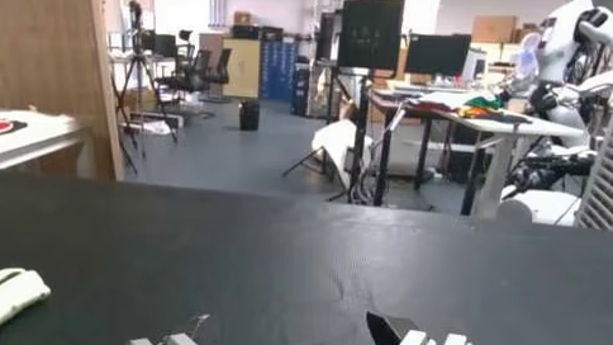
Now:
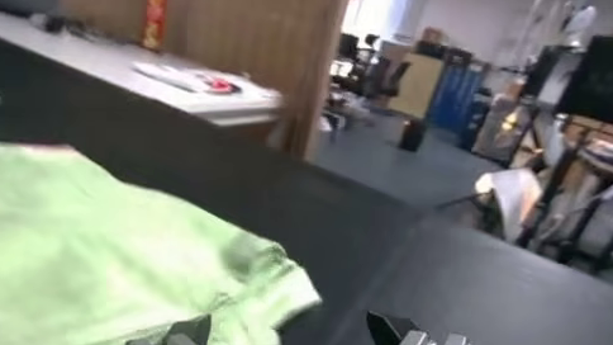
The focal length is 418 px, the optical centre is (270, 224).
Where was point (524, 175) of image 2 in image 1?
[346, 125]
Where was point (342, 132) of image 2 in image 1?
[183, 130]
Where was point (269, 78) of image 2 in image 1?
[63, 102]
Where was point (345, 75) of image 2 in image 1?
[169, 75]
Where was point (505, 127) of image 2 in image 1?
[319, 88]
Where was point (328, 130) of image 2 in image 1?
[168, 132]
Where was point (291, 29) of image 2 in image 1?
[71, 51]
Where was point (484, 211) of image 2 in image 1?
[322, 165]
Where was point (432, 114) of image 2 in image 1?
[264, 91]
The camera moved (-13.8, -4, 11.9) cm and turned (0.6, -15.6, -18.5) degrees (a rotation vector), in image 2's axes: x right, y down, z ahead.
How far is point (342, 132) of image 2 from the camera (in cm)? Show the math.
Match in image 1: (183, 130)
Lens distortion: small
With the camera's turn undone = (183, 130) rotated by (-0.6, 15.6, 18.5) degrees = (329, 131)
Parallax in x = 329 - 342 = -13 px
Pixels from centre = 329 - 270 = 59 px
Depth = (focal length · move right - pixels from centre · move ahead) / parallax = (418 · (-13.8) - 59 · 11.9) / (-13) = (-5768.4 - 702.1) / (-13) = -6470.5 / (-13) = 497.7 cm
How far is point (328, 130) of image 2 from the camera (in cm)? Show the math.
Match in image 1: (168, 132)
Lens distortion: small
With the camera's turn undone = (168, 132) rotated by (-0.6, 15.6, 18.5) degrees = (315, 129)
Parallax in x = 315 - 328 = -13 px
Pixels from centre = 315 - 270 = 45 px
Depth = (focal length · move right - pixels from centre · move ahead) / parallax = (418 · (-13.8) - 45 · 11.9) / (-13) = (-5768.4 - 535.5) / (-13) = -6303.9 / (-13) = 484.9 cm
